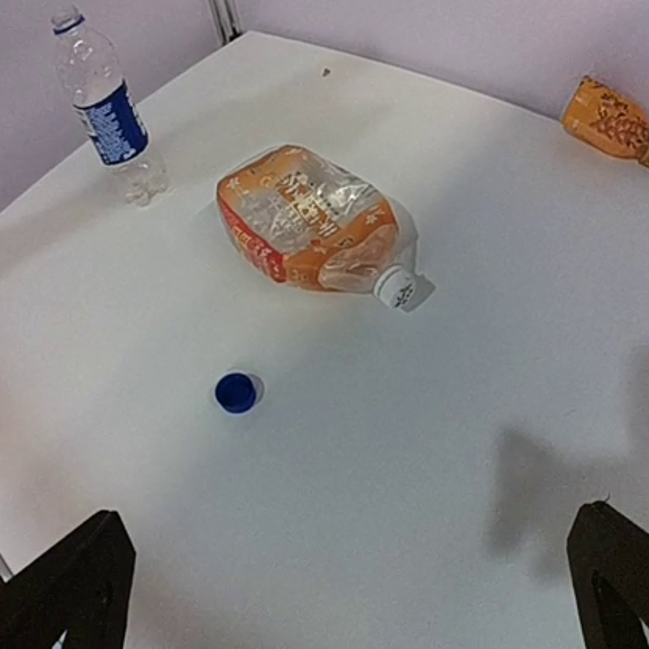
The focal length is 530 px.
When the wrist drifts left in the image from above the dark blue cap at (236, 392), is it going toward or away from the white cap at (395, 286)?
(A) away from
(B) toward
A
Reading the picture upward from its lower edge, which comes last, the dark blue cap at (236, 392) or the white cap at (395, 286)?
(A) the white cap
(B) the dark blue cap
A
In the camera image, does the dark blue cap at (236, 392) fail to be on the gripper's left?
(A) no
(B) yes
A
